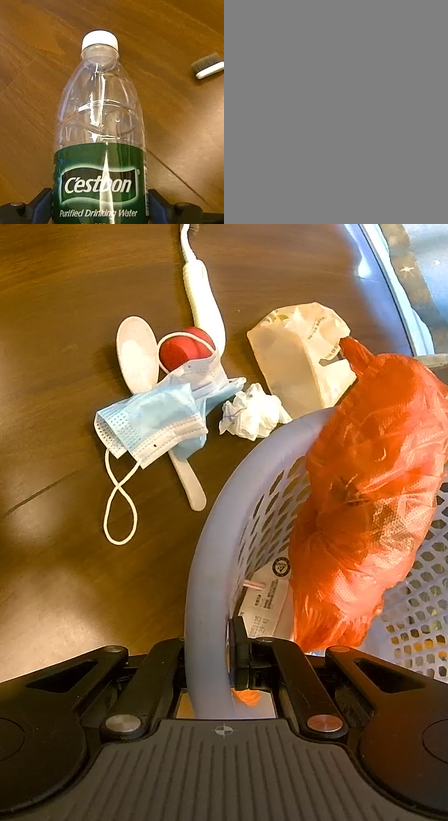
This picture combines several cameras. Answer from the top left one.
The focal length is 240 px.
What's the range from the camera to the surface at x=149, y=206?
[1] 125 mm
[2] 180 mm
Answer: [1] 125 mm
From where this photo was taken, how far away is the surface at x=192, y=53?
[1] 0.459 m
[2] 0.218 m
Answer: [2] 0.218 m
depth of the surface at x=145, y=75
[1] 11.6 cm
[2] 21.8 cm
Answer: [2] 21.8 cm
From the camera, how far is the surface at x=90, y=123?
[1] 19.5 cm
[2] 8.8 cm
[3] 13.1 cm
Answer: [3] 13.1 cm
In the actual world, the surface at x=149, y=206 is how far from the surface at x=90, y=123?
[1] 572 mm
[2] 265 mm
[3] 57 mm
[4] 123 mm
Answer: [3] 57 mm
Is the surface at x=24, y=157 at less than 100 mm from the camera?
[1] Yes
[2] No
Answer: [2] No
